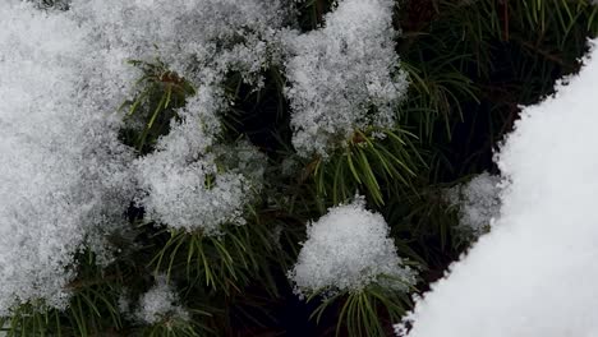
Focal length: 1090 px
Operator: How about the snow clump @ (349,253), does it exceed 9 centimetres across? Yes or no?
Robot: no
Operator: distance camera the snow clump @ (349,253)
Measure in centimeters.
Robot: 41.9
